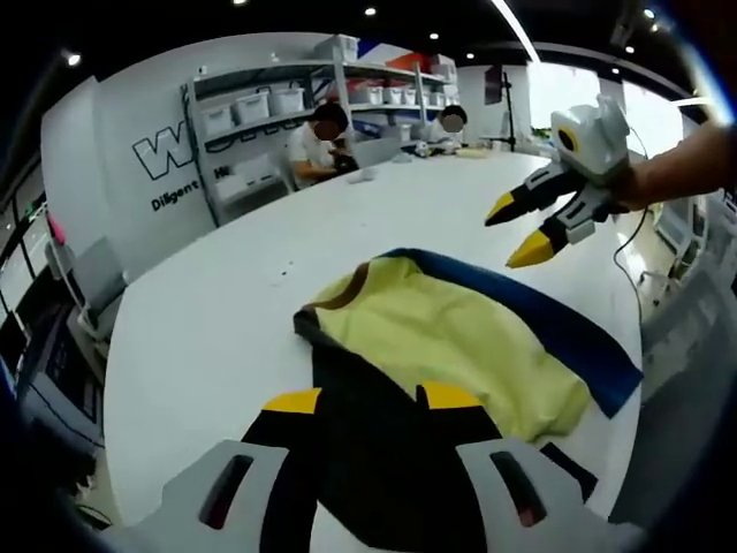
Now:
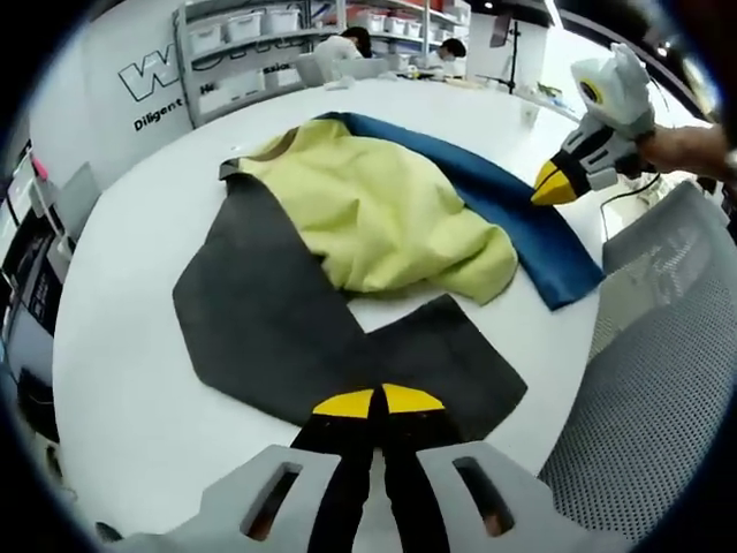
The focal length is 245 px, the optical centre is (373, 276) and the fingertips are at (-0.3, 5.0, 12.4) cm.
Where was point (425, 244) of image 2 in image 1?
[534, 411]
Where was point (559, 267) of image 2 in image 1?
[612, 381]
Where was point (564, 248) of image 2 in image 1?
[614, 363]
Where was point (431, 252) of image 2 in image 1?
[537, 417]
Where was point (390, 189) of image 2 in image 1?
[489, 351]
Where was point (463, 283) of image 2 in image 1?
[558, 428]
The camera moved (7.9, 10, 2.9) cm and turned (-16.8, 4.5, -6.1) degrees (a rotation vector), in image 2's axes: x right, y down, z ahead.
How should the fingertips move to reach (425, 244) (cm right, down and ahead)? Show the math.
Same point in image 1: (534, 411)
Lens distortion: too large to triangulate
Depth by eye ≈ 15.0 cm
Right of the camera = (x - centre x) × depth / focal length = (425 - 373) × 15.0 / 245 = 3.2 cm
Down from the camera = (y - centre y) × depth / focal length = (244 - 276) × 15.0 / 245 = -2.0 cm
From the fingertips = (right, down, depth) - fingertips = (3.2, -2.0, 15.0) - (-0.3, 5.0, 12.4) = (3.5, -7.0, 2.6) cm
Would closing now pinch that exact spot? no
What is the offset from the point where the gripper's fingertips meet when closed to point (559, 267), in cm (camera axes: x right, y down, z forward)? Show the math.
Same point in image 1: (612, 381)
Lens distortion: too large to triangulate
Depth by eye ≈ 17.4 cm
Right of the camera ≈ 16.8 cm
Down from the camera ≈ -0.7 cm
From the fingertips = (right, down, depth) - fingertips = (16.8, -0.7, 17.4) - (-0.3, 5.0, 12.4) = (17.1, -5.7, 5.0) cm
Would closing now pinch that exact spot? no
